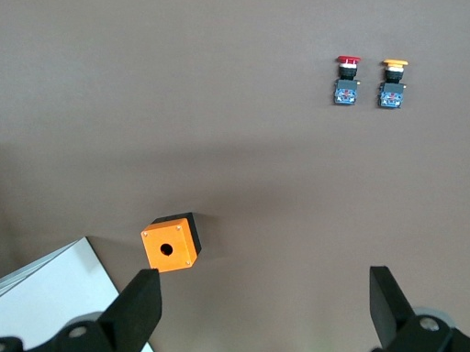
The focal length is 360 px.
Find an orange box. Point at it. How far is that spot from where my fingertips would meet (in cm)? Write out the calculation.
Where the fingertips would meet: at (265, 273), depth ≈ 16.4 cm
Orange box: at (171, 238), depth ≈ 59.4 cm
Forward = object depth - fingertip depth = 59.4 - 16.4 = 43.0 cm
Right of the fingertips ≈ -18.6 cm
Down from the fingertips ≈ 9.9 cm
Total distance = √(forward² + right² + down²) = √(43.0² + (-18.6)² + 9.9²) = 47.9 cm
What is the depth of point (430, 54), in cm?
59.0
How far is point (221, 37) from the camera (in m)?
0.60
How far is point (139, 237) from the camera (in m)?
0.66
